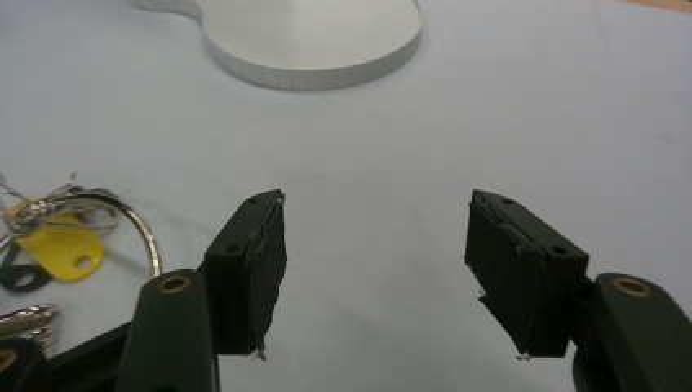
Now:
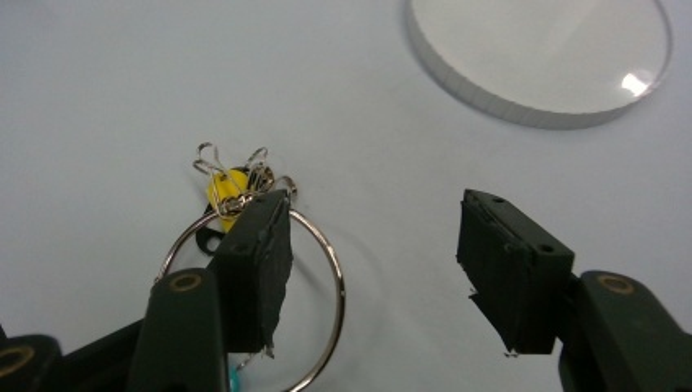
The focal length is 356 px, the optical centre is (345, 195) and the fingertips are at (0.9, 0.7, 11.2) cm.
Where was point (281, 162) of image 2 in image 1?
[93, 179]
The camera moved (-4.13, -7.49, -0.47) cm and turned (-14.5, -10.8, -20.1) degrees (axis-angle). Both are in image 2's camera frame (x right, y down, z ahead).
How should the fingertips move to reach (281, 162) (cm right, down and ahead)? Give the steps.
Same point in image 1: (93, 179)
Lens distortion: small
With the camera's turn undone = (93, 179) rotated by (14.5, 10.8, 20.1) degrees = (203, 21)
Disparity in y = 21 - 162 = -141 px
Pixels from centre = 21 - 195 = -174 px
Depth = (focal length * move down - pixels from centre * move ahead) / disparity = (356 * (-7.49) - (-174) * (-0.47)) / (-141) = (-2666.44 - 81.78) / (-141) = -2748.22 / (-141) = 19.5 cm
Right of the camera = (x - centre x) * depth / focal length = (281 - 345) * 19.5 / 356 = -3.5 cm
Down from the camera = (y - centre y) * depth / focal length = (162 - 195) * 19.5 / 356 = -1.8 cm
From the fingertips = (right, down, depth) - fingertips = (-3.5, -1.8, 19.5) - (0.9, 0.7, 11.2) = (-4.4, -2.5, 8.3) cm
Between the fingers? no
